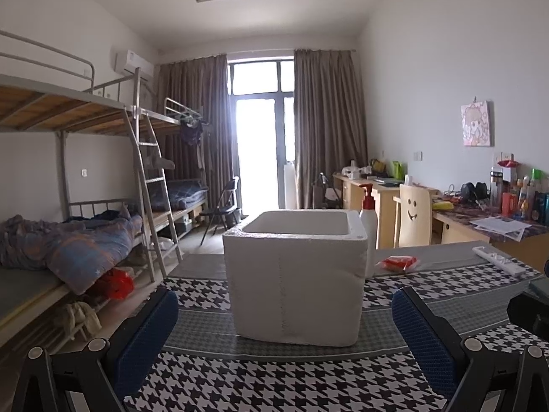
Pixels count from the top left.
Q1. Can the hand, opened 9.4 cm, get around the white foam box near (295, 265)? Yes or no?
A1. no

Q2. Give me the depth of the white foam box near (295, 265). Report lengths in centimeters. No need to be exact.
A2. 31 cm

